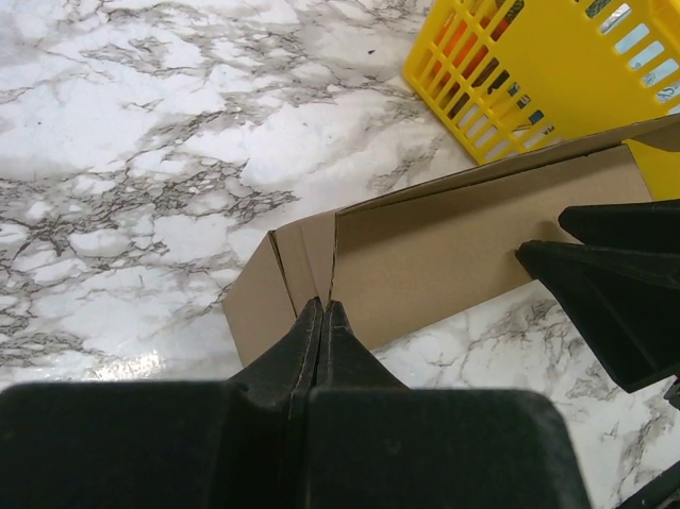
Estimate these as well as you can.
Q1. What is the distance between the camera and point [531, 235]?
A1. About 22.8 cm.

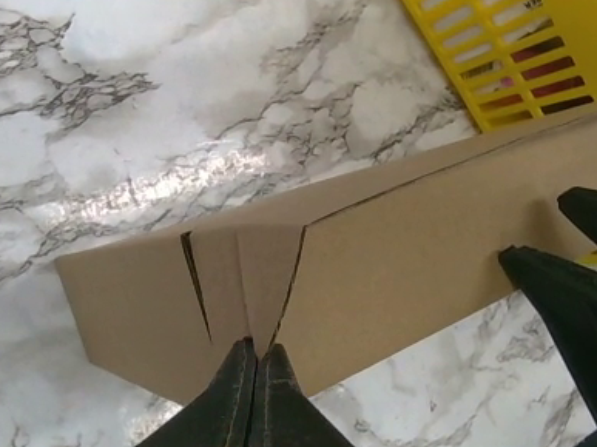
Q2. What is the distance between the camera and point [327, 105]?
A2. About 42.9 cm.

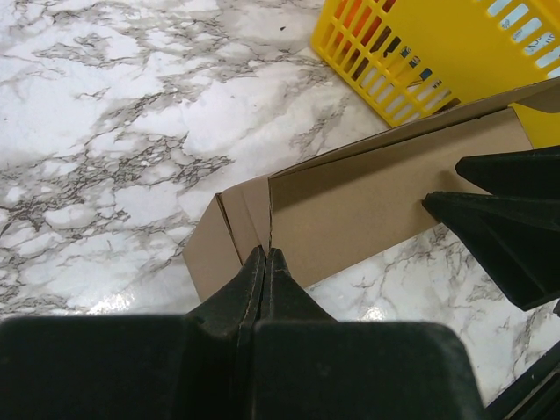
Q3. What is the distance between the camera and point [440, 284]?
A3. About 42.9 cm.

